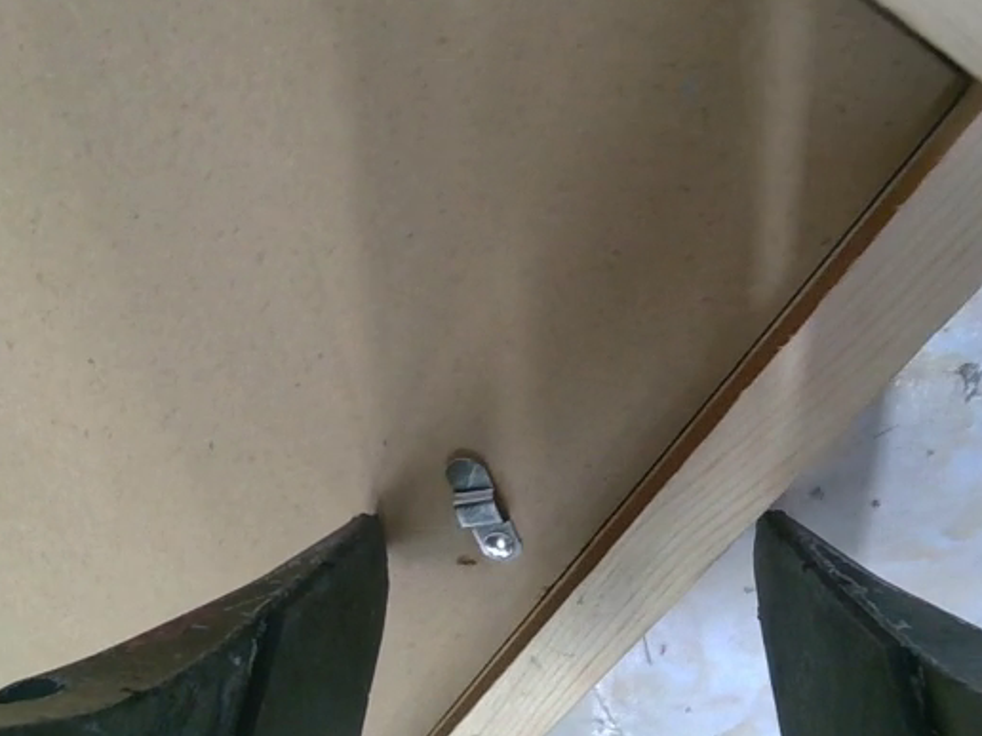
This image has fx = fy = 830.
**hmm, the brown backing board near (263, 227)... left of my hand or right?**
Left.

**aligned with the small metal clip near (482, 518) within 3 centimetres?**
Yep.

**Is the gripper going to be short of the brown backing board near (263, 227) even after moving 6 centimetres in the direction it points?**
Nope.

